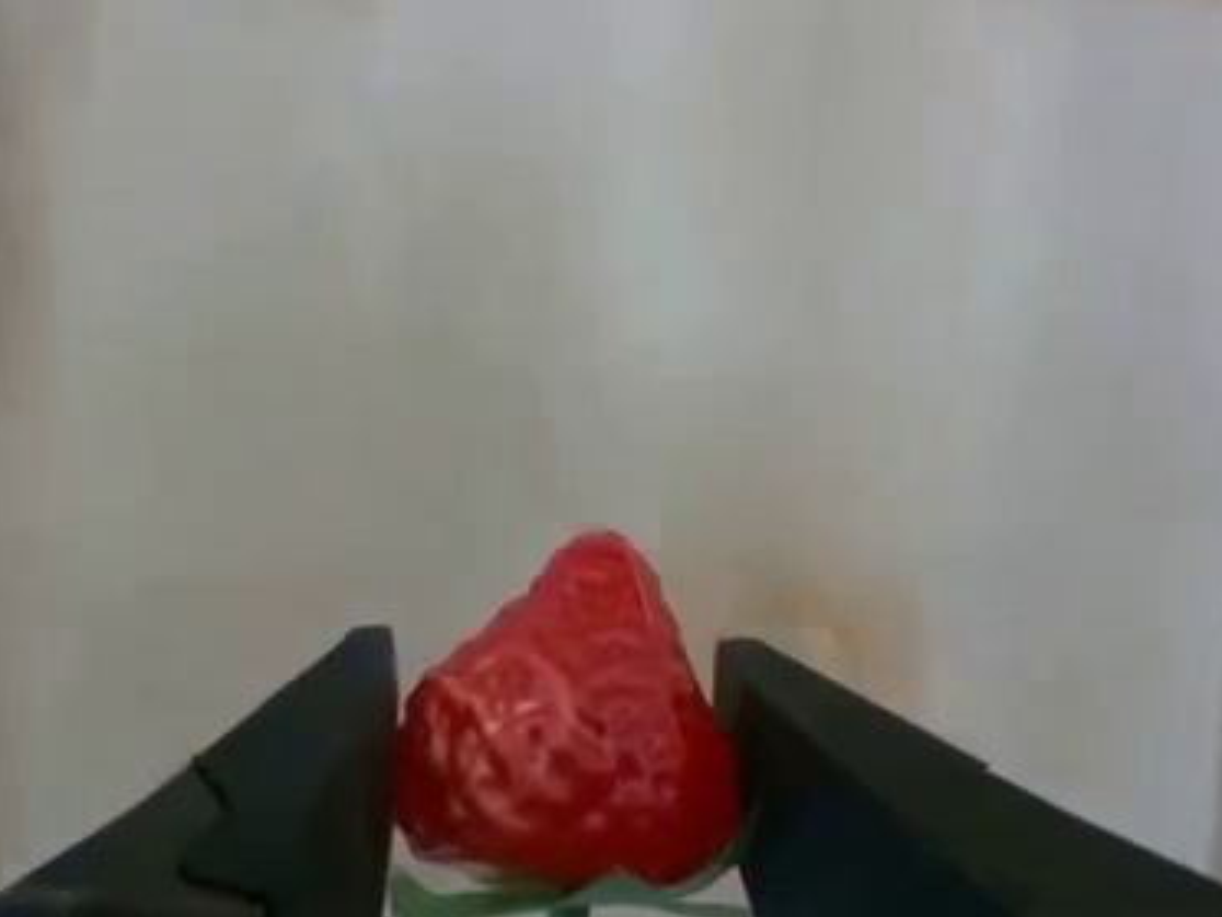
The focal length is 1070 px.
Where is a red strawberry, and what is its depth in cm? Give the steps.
Pixel: (569, 783)
Edge pixels: (398, 812), (694, 680)
Apparent size = √((694 - 398)² + (812 - 680)²) = 324 px
True size ≈ 2.9 cm
Distance from the camera = focal length × true size / apparent size = 1070 × 2.9 / 324 = 9.6 cm
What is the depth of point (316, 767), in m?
0.074
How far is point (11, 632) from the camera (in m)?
0.157
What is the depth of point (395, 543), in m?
0.154
